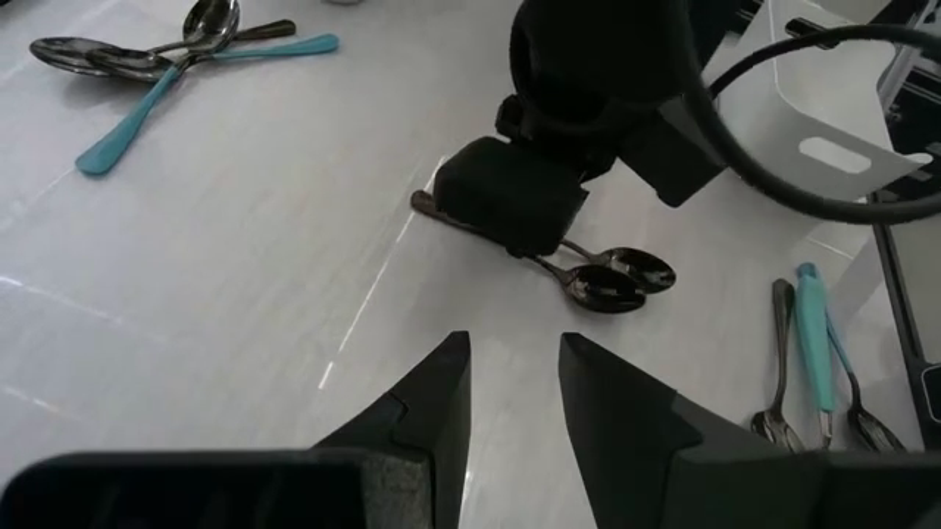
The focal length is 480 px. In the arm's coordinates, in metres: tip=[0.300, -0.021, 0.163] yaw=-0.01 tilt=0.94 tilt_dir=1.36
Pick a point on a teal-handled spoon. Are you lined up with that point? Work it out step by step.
Teal-handled spoon: pixel (96, 162)
Spot straight below the gripper: (411, 474)
Gap right in the picture: about -0.205 m
Gap up in the picture: about 0.164 m
Picture right, in the arm's axes = (cos(yaw), sin(yaw)) = (cos(-0.01), sin(-0.01)) = (1.000, -0.010)
Picture up, in the arm's axes = (-sin(yaw), cos(yaw)) = (0.010, 1.000)
Move = gap right * picture right + gap up * picture up = -0.205 * (1.000, -0.010) + 0.164 * (0.010, 1.000) = (-0.203, 0.166) m
Target = tip + move = (0.300, -0.021) + (-0.203, 0.166) = (0.097, 0.145) m
Length of the move = sqrt((-0.203)^2 + 0.166^2) = 0.262 m
Lined up (within 0.02 m)? 0.262 >= 0.02, so no
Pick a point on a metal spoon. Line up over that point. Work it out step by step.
Metal spoon: pixel (769, 425)
Spot straight below the gripper: (411, 474)
Gap right in the picture: about 0.226 m
Gap up in the picture: about 0.036 m
Picture right, in the arm's axes = (cos(yaw), sin(yaw)) = (cos(-0.01), sin(-0.01)) = (1.000, -0.010)
Picture up, in the arm's axes = (-sin(yaw), cos(yaw)) = (0.010, 1.000)
Move = gap right * picture right + gap up * picture up = 0.226 * (1.000, -0.010) + 0.036 * (0.010, 1.000) = (0.226, 0.034) m
Target = tip + move = (0.300, -0.021) + (0.226, 0.034) = (0.526, 0.013) m
Length of the move = sqrt(0.226^2 + 0.034^2) = 0.229 m
Already lined up (within 0.02 m)? 0.229 >= 0.02, so no
